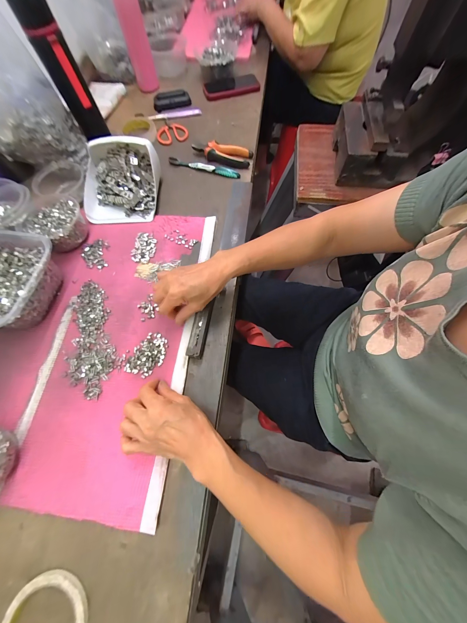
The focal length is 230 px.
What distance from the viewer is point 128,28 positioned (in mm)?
603

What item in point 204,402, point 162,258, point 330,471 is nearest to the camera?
point 204,402

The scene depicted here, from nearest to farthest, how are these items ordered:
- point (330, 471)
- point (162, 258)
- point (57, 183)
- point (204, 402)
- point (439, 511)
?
point (439, 511)
point (204, 402)
point (162, 258)
point (57, 183)
point (330, 471)

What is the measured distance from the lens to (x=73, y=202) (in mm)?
444

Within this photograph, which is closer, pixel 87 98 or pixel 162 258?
pixel 162 258

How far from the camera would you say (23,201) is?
458 millimetres

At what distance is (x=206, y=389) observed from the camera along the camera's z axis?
0.36 meters

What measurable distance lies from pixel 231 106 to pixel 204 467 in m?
0.88

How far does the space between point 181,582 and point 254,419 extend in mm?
704

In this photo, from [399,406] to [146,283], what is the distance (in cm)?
41.4

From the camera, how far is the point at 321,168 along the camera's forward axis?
600 millimetres

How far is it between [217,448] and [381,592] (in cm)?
18.4

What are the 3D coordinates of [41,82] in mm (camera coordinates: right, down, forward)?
(-396, -472, 465)

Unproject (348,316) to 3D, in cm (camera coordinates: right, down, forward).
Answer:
(22.4, 1.0, 44.1)

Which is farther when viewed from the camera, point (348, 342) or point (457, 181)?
point (348, 342)

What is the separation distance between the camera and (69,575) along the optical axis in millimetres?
281

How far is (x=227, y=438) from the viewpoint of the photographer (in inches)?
37.07

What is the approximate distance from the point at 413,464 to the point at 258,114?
839 millimetres

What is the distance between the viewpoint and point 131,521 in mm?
289

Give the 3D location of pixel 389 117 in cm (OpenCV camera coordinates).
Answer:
(32.3, -40.1, 46.6)

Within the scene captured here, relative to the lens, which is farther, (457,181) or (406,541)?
(457,181)

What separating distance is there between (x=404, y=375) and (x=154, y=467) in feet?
1.09

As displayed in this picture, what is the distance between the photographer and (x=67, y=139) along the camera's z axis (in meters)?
0.51
